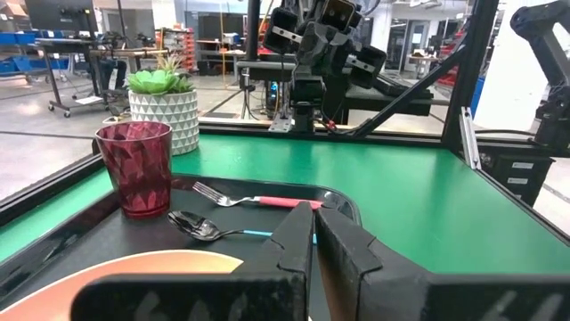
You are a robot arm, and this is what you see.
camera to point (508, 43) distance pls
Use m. Roughly 3.150 meters
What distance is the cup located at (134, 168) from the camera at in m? Roughly 0.384 meters
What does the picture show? A robot gripper is held over a black tray with a red tumbler and cutlery on a green table in a workshop-like room.
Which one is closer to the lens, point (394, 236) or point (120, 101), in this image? Point (394, 236)
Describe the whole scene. A black tray on a green tabletop holds a dark red tumbler, a fork and a spoon, with part of an orange plate or bowl in front and a potted succulent behind the tray. Black gripper fingers reach in from the bottom edge, and robot arms stand at the back and right of the table. Beyond the table is a large workshop-like room with desks and shelves.
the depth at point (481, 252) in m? Roughly 0.367 meters
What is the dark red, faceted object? It is a tumbler-style cup.
